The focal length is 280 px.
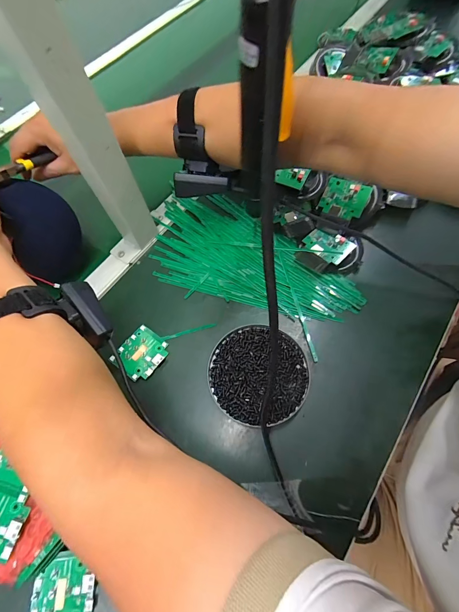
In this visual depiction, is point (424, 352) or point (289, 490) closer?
point (289, 490)

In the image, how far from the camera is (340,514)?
278mm

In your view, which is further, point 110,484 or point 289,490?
point 289,490

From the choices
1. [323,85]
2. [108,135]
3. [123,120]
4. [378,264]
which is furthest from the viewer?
[378,264]

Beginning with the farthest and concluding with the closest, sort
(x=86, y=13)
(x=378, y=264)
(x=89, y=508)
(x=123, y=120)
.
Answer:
(x=86, y=13) > (x=378, y=264) > (x=123, y=120) > (x=89, y=508)

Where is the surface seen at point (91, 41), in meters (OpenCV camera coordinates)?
(-0.546, -1.046, 1.121)

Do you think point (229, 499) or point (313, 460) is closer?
point (229, 499)

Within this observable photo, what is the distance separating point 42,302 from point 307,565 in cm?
25.3

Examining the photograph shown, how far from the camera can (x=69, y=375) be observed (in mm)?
187

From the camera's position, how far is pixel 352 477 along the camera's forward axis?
29.2 cm

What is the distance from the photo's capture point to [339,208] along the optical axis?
40.2 centimetres

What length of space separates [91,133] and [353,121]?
0.25m

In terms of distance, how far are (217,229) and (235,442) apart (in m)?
0.31

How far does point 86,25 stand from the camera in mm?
1066

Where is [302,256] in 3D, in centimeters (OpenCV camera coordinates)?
(9.8, -6.6, 38.2)

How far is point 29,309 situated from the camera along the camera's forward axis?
22.7 centimetres

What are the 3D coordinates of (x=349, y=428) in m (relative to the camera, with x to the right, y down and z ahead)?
(0.131, 0.134, 0.311)

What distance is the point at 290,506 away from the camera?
0.913ft

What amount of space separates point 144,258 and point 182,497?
0.33m

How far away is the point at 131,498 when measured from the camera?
14.9cm

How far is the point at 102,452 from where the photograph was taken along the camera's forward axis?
166mm

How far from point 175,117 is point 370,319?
0.33 metres

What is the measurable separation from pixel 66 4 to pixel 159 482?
1.50 meters
